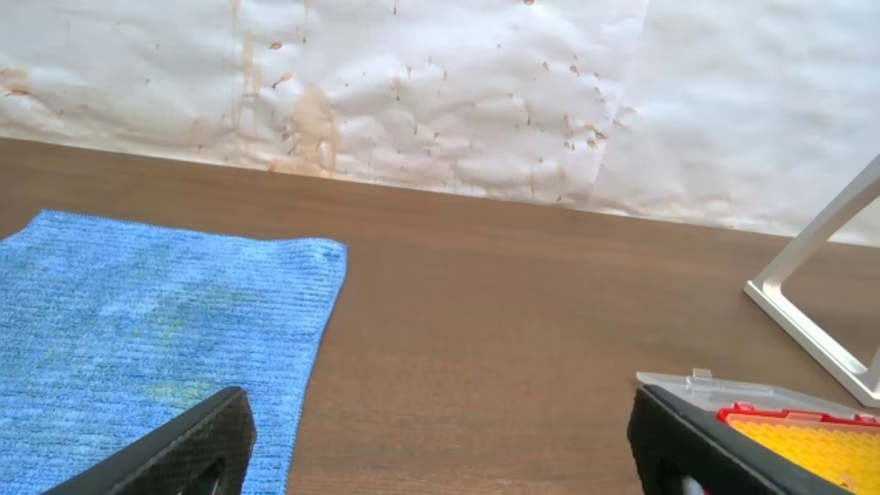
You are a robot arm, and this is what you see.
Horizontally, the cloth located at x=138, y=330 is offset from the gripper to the left.
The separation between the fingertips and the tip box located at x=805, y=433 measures 28 centimetres.
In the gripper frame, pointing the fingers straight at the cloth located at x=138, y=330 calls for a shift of 22 centimetres left and 12 centimetres down.
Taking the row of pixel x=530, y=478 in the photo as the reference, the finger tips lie above it.
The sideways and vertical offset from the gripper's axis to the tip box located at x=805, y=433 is 21 centimetres right and 13 centimetres down.
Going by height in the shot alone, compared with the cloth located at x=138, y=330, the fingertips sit lower.
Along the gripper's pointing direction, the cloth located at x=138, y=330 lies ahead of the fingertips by 18 centimetres.
